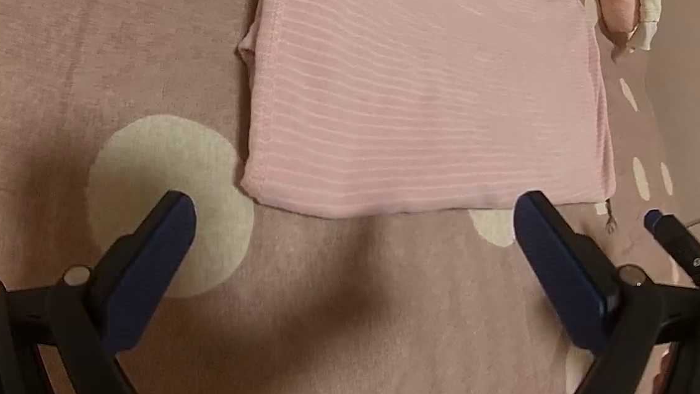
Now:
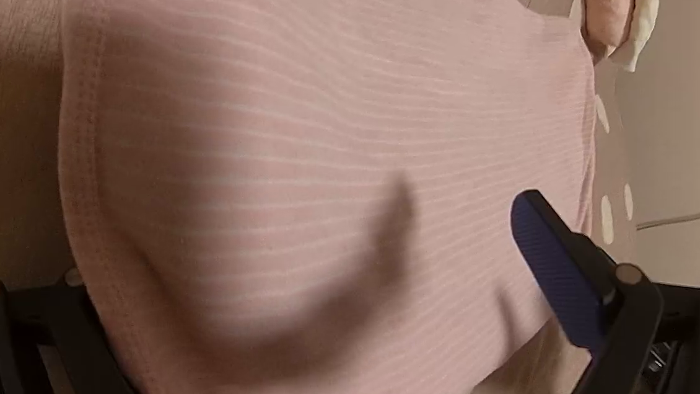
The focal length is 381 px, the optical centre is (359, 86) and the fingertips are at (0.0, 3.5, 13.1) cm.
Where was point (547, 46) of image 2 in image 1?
[551, 4]
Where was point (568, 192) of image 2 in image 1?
[583, 109]
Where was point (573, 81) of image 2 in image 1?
[576, 30]
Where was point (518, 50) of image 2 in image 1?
[525, 1]
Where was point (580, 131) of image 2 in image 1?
[588, 67]
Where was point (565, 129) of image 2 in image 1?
[573, 61]
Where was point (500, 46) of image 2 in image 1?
out of view
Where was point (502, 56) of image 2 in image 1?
[511, 2]
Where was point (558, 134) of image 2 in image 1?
[567, 62]
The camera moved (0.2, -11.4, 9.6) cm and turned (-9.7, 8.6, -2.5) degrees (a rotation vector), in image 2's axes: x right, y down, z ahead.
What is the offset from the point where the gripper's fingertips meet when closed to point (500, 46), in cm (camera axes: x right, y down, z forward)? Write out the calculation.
In image 1: out of view, so can't triangulate
Depth by eye ~ 25.2 cm
Right of the camera ~ 9.9 cm
Down from the camera ~ -2.8 cm
Offset = (right, down, depth) - fingertips = (9.9, -2.8, 25.2) - (0.0, 3.5, 13.1) = (9.9, -6.3, 12.1) cm
Would the fingertips close on that exact spot? no
